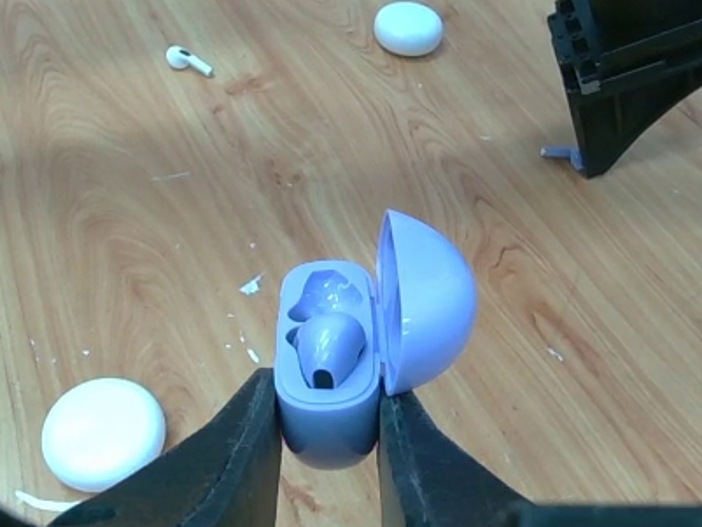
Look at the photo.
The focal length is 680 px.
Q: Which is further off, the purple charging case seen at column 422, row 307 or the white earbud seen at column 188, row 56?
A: the white earbud
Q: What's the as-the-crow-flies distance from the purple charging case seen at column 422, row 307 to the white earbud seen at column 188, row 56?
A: 38.8 cm
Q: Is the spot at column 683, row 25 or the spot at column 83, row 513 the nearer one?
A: the spot at column 83, row 513
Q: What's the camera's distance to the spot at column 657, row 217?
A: 41.5 cm
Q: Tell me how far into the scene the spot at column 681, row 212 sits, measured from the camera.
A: 42.0 cm
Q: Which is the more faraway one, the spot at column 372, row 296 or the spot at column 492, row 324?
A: the spot at column 492, row 324
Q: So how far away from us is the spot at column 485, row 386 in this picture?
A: 32.8 cm
